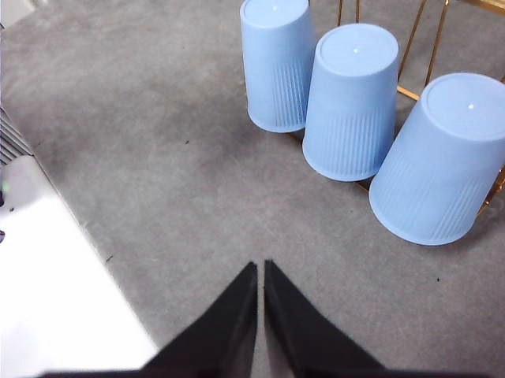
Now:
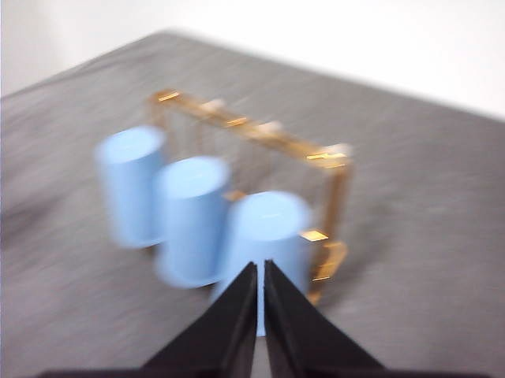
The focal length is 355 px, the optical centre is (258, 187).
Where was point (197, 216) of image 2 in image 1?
[367, 101]
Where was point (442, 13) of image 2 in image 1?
out of view
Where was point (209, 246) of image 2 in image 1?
[372, 137]
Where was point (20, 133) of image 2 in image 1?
out of view
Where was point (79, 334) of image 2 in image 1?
[224, 210]
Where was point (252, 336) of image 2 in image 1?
on the gripper
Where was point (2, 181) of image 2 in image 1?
[139, 52]
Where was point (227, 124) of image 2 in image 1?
out of view
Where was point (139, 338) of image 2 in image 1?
[281, 222]
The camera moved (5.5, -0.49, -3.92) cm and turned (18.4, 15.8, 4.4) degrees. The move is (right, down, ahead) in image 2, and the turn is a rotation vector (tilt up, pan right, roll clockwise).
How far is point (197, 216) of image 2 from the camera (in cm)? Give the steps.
In image 1: (367, 101)
Lens distortion: small
Without the rotation = (367, 101) rotated by (-18.4, -15.8, -4.4) degrees = (262, 215)
Shift in x = 262 − 197 = 65 px
Pixels from centre = 262 − 258 = 4 px
Depth = (focal length × move right − pixels from centre × move ahead) ÷ shift = (355 × 5.5 − 4 × (-3.92)) ÷ 65 = (1952.5 − (-15.68)) ÷ 65 = 1968.18 ÷ 65 = 30.3 cm
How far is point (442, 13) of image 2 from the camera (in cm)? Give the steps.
In image 1: out of view, so can't triangulate
Depth by eye ≈ 57.6 cm
